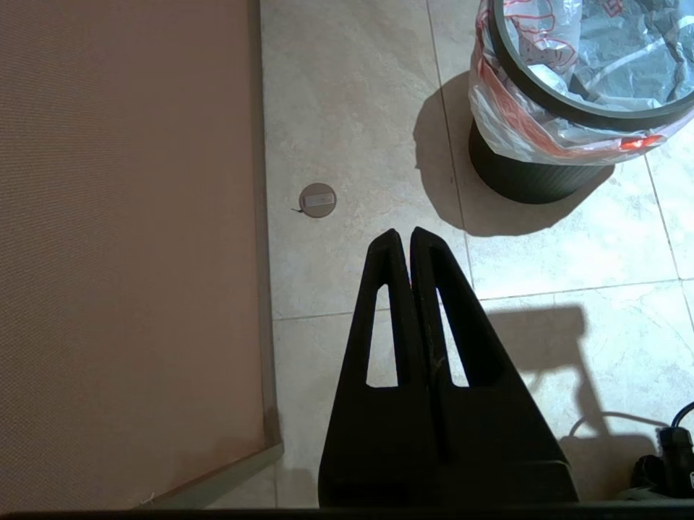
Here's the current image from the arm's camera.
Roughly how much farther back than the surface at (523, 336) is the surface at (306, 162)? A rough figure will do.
118mm

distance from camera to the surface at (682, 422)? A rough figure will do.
610mm

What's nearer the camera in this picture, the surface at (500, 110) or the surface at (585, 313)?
The surface at (500, 110)

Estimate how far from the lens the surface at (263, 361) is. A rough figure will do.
663mm

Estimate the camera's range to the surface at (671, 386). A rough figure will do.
619mm

